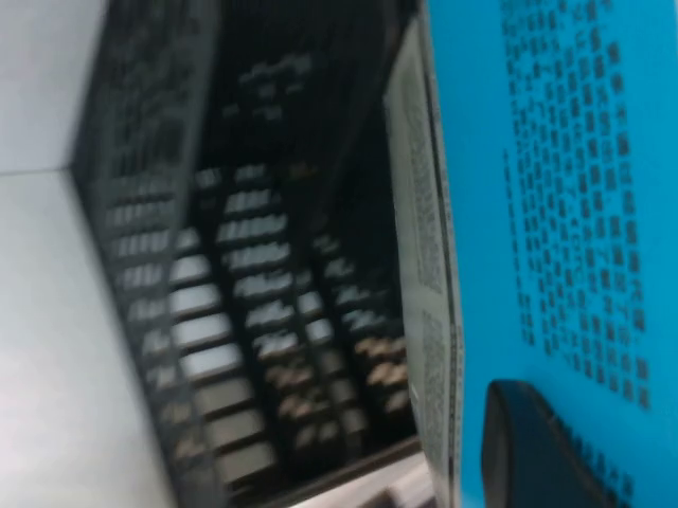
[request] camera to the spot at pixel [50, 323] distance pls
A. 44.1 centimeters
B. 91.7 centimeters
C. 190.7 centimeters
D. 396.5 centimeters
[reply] A
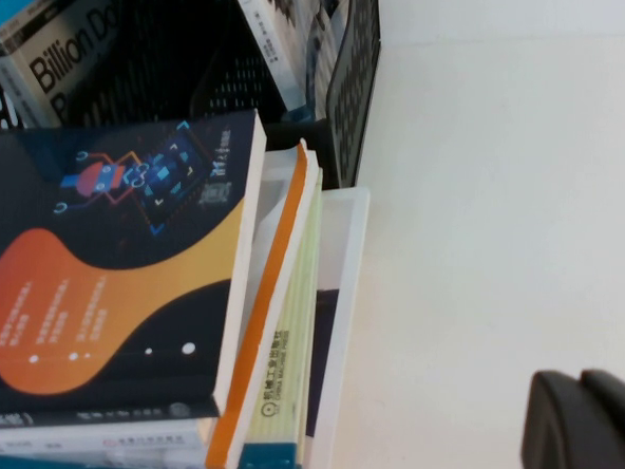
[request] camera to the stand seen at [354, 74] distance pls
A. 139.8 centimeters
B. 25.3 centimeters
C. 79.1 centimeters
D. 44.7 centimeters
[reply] D
